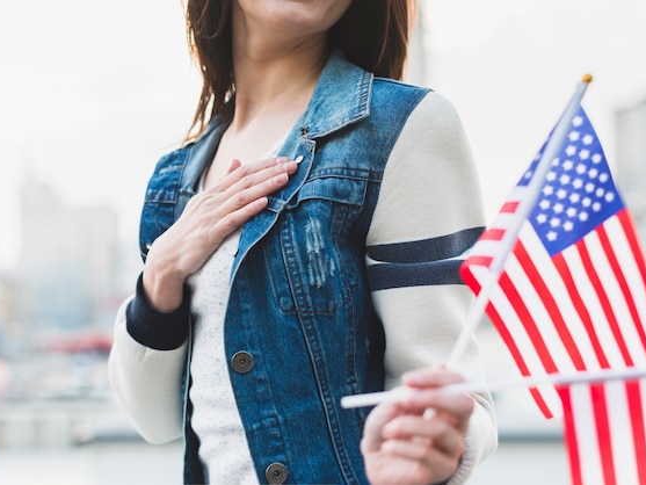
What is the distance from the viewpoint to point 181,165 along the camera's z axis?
1074 mm

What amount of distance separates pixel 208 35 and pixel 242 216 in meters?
0.34

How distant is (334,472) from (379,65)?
0.50 metres

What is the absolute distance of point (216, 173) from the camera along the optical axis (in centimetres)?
104

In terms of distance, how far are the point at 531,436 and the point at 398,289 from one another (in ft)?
8.90

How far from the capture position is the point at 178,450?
3647 millimetres

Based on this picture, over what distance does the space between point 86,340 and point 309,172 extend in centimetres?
728

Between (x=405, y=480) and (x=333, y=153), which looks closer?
(x=405, y=480)

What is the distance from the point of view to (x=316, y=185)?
2.79 feet

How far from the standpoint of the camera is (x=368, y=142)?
2.82 ft

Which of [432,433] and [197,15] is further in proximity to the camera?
[197,15]

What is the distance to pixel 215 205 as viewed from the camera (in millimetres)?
907

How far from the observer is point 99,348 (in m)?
7.72

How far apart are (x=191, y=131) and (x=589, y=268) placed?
607 millimetres

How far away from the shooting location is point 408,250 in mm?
828

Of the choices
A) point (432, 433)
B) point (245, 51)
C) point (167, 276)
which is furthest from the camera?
point (245, 51)

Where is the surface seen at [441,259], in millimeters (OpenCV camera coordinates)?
(118, 17, 826)

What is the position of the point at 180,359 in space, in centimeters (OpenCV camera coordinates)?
(-16, 13, 95)

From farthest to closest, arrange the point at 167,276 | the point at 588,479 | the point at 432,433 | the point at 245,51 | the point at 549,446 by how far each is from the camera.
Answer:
the point at 549,446
the point at 245,51
the point at 167,276
the point at 588,479
the point at 432,433

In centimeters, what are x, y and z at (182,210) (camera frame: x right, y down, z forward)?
(-17, -4, 102)

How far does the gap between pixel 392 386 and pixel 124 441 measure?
2.99 metres

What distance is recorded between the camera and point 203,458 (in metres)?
0.92

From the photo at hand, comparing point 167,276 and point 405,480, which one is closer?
point 405,480
